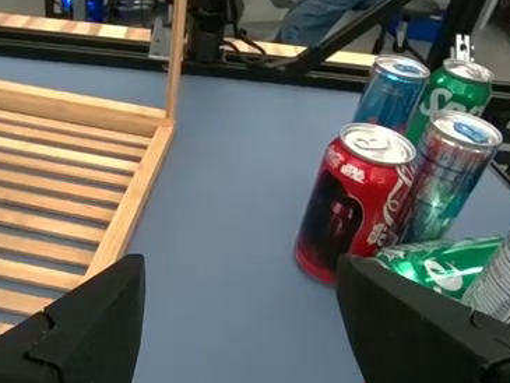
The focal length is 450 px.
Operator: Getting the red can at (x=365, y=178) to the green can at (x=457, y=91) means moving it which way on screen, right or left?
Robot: right
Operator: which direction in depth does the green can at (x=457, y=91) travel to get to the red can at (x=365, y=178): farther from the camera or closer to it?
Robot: closer
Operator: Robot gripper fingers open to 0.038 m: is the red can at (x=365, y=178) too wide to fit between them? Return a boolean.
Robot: true
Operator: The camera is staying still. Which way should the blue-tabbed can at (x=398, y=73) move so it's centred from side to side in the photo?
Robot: left
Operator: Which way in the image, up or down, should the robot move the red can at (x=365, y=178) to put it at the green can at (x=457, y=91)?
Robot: up
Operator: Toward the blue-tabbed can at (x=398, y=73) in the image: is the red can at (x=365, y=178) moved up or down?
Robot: up
